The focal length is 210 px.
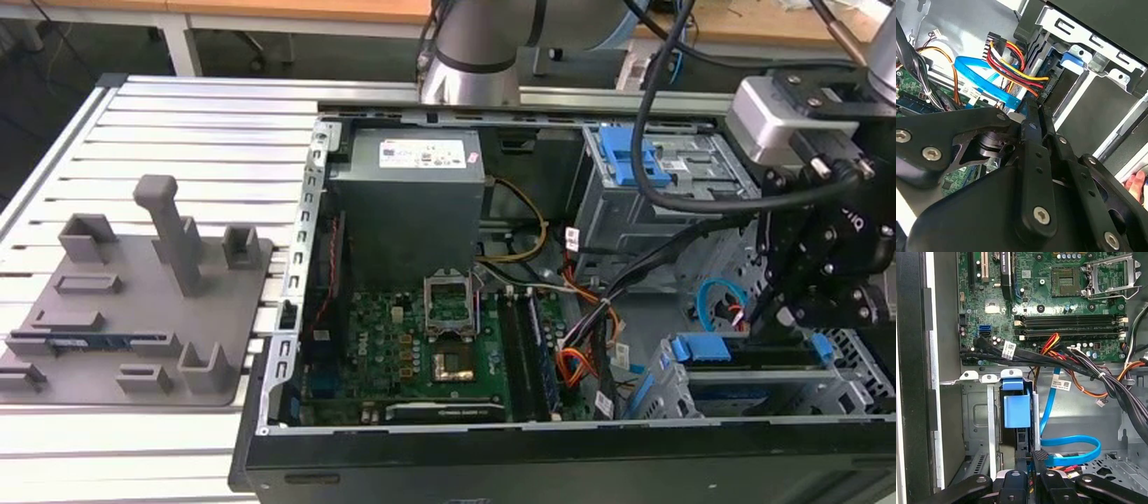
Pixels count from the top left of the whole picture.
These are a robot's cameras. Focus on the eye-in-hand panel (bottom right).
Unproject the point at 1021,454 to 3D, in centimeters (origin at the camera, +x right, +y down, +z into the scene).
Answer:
(-0.1, 6.5, 17.4)

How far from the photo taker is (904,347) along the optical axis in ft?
0.485

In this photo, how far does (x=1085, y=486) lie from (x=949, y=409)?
0.188 meters

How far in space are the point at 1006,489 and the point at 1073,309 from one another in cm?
27.4

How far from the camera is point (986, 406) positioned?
1.053ft

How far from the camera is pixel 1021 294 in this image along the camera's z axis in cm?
30.2

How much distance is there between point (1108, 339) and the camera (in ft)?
1.012

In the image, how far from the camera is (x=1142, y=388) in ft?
0.860

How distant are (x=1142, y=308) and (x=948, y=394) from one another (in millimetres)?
303

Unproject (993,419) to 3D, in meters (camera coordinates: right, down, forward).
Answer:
(-0.023, 0.034, 0.170)

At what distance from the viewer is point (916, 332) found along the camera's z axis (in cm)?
14.8

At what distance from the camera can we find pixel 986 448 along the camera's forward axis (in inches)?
12.66

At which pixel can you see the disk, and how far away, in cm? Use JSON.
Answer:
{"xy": [1017, 412], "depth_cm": 16.8}

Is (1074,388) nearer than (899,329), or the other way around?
(899,329)

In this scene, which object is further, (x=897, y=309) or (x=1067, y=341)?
(x=1067, y=341)

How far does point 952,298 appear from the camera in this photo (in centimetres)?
27.1

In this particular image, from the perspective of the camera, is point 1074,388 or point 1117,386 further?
point 1074,388

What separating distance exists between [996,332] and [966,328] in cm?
4.2
